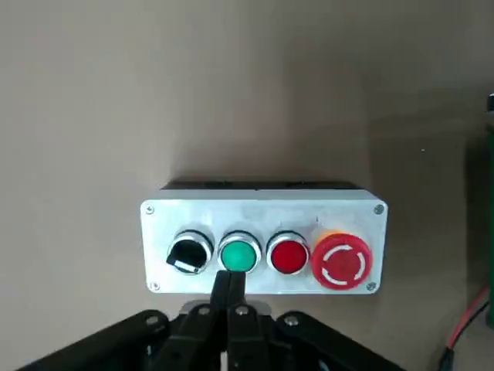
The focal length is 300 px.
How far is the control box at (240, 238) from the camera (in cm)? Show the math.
Actual size ≈ 16.9 cm
Opposite edges: (143, 238), (384, 238)
Size in the image = 384 - 143 = 241 px
Depth = focal length × actual size / size in the image = 300 × 16.9 / 241 = 21.0 cm
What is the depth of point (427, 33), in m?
0.24
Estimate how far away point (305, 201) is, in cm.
20.4
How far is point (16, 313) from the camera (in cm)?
29.8
